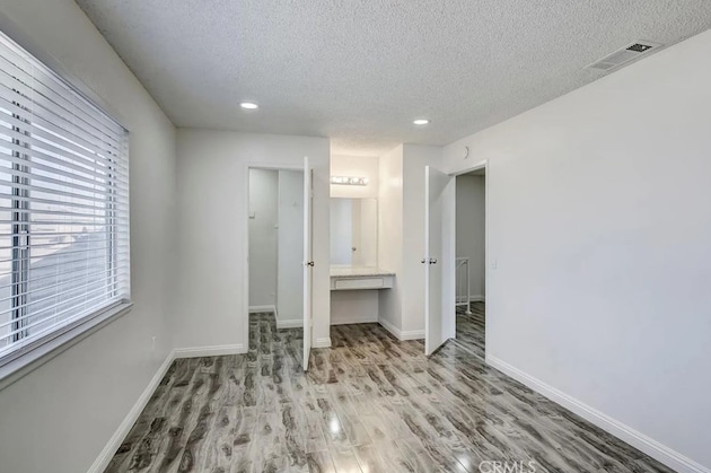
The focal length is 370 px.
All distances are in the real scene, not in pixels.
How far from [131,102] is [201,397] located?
7.51ft

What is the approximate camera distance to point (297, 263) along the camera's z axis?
529 cm

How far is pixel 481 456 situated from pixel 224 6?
284 cm

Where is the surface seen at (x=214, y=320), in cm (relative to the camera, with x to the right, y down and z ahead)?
(-151, 90, 399)

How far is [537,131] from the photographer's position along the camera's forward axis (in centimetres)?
321

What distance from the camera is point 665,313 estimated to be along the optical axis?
221cm

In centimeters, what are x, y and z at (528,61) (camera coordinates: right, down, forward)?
(110, -111, 237)

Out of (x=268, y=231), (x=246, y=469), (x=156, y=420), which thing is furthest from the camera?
(x=268, y=231)

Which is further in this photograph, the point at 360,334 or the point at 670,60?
the point at 360,334

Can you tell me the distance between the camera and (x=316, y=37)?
209 centimetres

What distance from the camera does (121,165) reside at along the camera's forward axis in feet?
8.09

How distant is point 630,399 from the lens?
7.86 feet

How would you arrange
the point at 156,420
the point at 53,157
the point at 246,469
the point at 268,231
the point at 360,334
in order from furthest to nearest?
the point at 268,231 → the point at 360,334 → the point at 156,420 → the point at 246,469 → the point at 53,157

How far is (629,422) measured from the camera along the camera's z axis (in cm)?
240

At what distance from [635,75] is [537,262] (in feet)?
4.96

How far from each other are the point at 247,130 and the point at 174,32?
197 cm

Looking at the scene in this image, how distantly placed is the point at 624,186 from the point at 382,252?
3239mm

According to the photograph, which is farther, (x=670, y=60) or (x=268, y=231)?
(x=268, y=231)

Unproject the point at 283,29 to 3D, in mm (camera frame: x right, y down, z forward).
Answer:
(-387, -1115, 2008)

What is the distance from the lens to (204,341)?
3.97 metres

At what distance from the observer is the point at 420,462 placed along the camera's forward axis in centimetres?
218

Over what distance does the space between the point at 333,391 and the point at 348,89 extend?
2458mm
